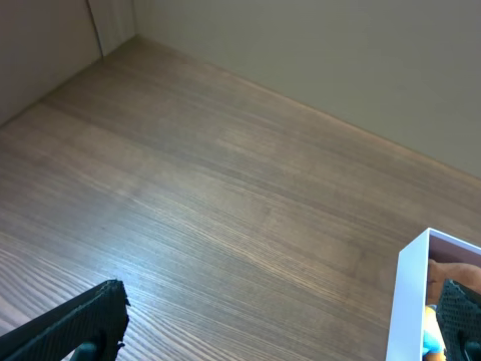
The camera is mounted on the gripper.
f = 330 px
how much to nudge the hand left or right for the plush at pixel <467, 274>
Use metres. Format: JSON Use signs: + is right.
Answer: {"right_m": 0.253}
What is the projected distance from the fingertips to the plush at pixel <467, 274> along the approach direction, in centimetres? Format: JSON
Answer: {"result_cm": 27.3}
